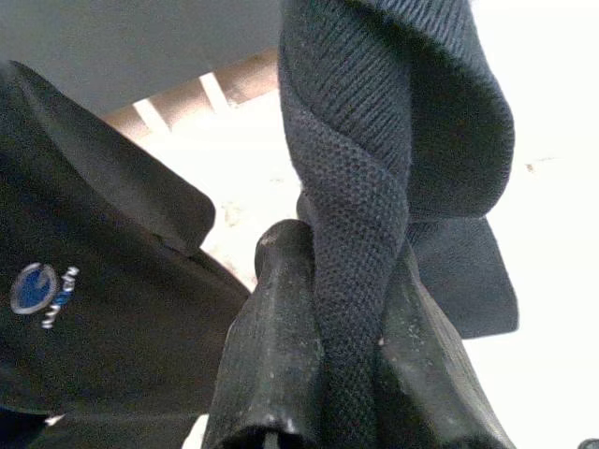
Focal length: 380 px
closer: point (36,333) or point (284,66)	point (284,66)
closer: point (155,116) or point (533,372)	point (533,372)
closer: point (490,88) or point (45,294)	point (490,88)
